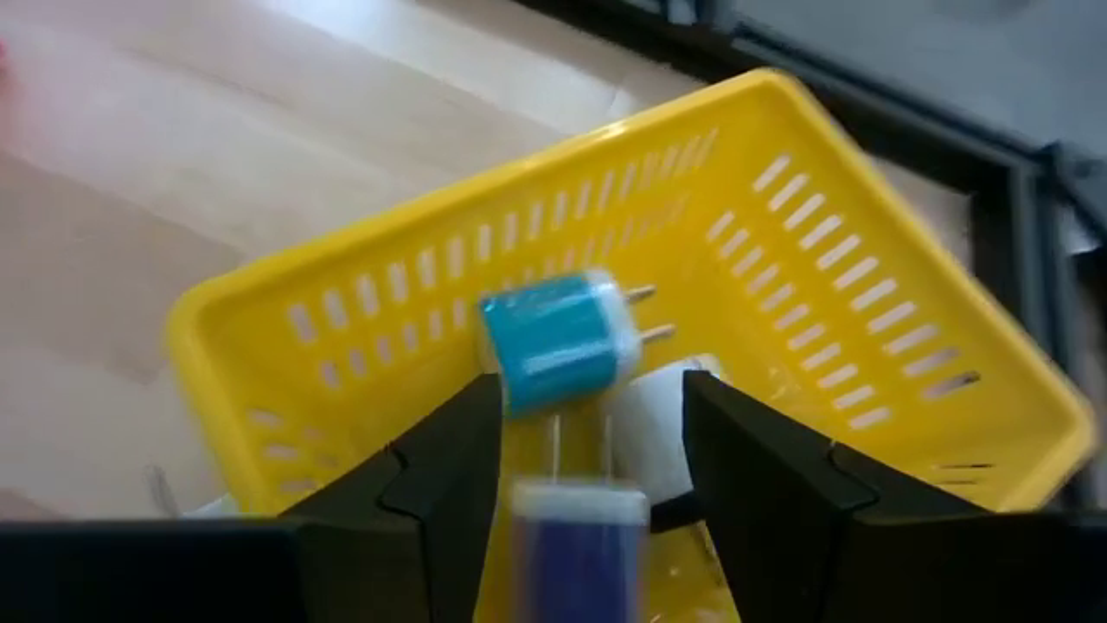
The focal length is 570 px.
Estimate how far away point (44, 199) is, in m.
0.16
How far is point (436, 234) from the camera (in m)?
0.12
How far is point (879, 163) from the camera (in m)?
0.22
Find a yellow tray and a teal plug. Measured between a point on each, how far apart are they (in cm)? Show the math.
Yellow tray: pixel (865, 227), depth ≈ 14.5 cm
Teal plug: pixel (554, 348), depth ≈ 13.2 cm
Offset in the image plane ≈ 8.6 cm
Depth offset = 14.5 - 13.2 = 1.3 cm
Total distance = sqrt(offset in the image plane^2 + depth offset^2) = sqrt(8.6^2 + 1.3^2) = 8.7 cm
